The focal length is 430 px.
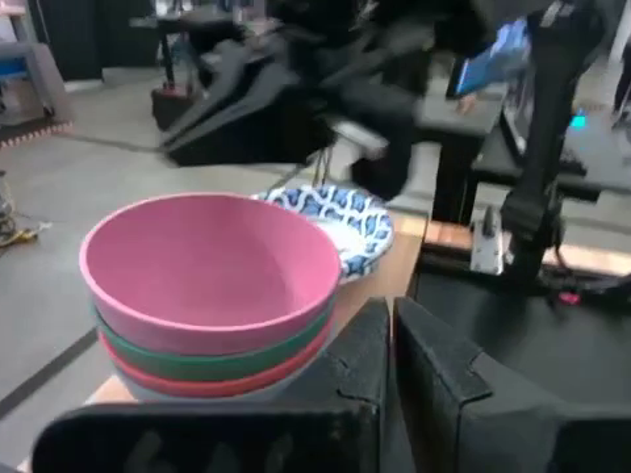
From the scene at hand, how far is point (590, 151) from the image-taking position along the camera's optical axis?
42.37 inches

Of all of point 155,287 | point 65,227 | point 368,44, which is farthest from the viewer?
point 65,227

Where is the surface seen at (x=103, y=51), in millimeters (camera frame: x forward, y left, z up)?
(5160, 2452, 2145)

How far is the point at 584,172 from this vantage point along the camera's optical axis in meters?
0.94

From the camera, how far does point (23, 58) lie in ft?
14.11

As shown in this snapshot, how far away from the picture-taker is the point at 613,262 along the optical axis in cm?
72.7

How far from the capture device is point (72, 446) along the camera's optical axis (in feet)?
0.12

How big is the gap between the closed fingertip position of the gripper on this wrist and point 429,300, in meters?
0.57

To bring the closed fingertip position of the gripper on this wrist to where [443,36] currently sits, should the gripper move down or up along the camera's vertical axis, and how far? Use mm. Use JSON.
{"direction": "up", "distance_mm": 167}

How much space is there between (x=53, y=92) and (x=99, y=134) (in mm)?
820

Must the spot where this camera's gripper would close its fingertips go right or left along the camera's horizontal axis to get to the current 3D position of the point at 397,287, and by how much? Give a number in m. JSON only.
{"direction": "right", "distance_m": 0.066}

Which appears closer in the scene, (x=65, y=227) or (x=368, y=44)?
(x=368, y=44)

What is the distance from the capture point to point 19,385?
62.81 inches

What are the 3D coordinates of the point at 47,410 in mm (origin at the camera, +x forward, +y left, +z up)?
(1485, 889, -583)

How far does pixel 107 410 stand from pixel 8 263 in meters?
2.73

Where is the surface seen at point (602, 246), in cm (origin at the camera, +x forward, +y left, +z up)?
(236.8, -170.1, -5.8)

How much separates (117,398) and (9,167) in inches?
150.30

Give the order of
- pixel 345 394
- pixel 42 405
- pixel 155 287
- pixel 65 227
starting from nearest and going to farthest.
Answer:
pixel 345 394 < pixel 155 287 < pixel 42 405 < pixel 65 227

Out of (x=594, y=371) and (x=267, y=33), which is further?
(x=594, y=371)

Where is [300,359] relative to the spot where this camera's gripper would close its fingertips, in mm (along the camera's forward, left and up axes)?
(134, 28, -50)

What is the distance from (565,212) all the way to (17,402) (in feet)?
9.96

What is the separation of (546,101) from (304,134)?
16.48 inches

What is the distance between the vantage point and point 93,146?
12.604 feet

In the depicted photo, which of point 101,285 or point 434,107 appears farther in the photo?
point 434,107

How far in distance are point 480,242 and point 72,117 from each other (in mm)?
4809

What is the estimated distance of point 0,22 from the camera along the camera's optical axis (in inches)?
168.65

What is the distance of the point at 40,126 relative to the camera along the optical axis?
418.8 centimetres
